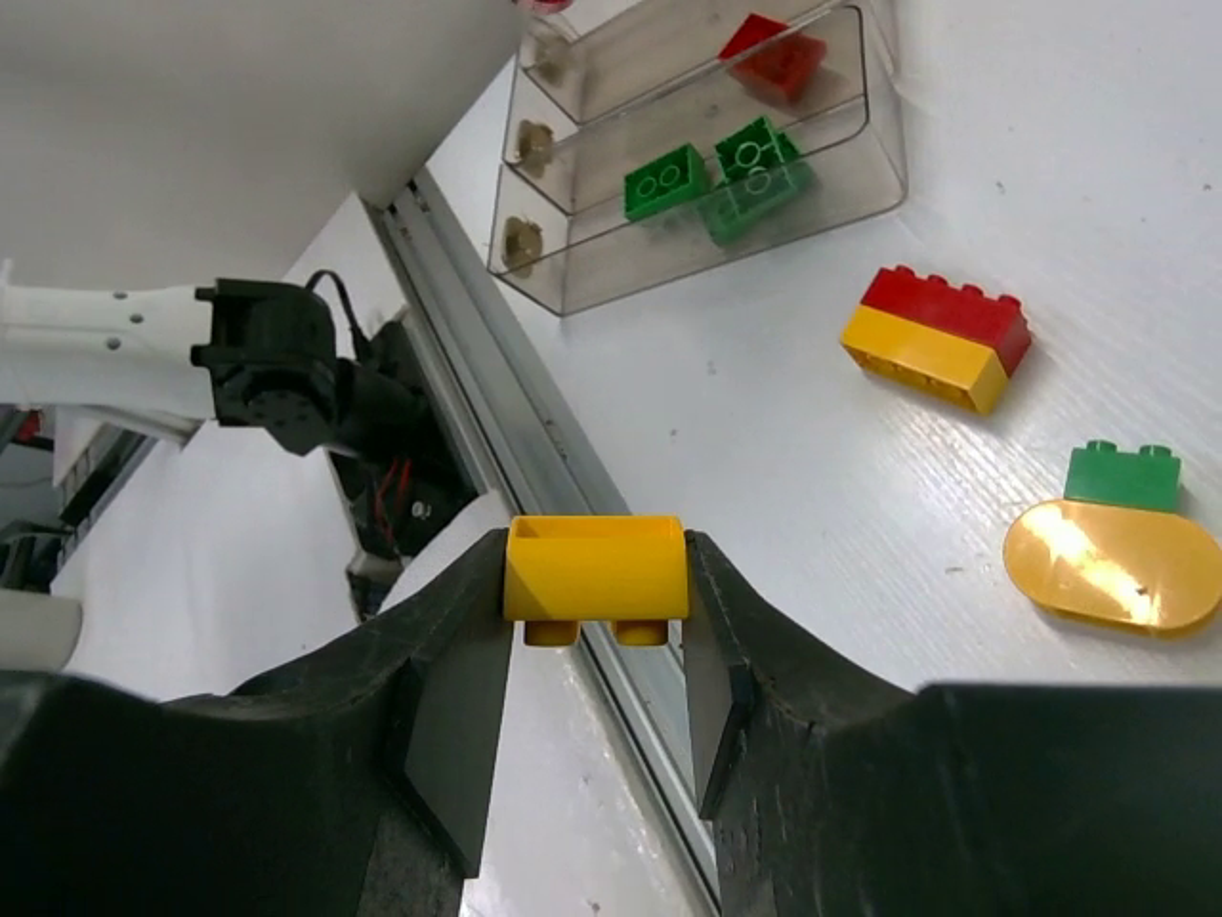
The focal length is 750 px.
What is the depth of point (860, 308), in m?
0.33
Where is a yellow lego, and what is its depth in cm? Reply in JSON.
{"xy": [575, 568], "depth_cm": 12.7}
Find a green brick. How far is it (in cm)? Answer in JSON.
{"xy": [1138, 478], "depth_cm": 24.7}
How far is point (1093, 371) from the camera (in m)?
0.29
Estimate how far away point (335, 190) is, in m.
0.70
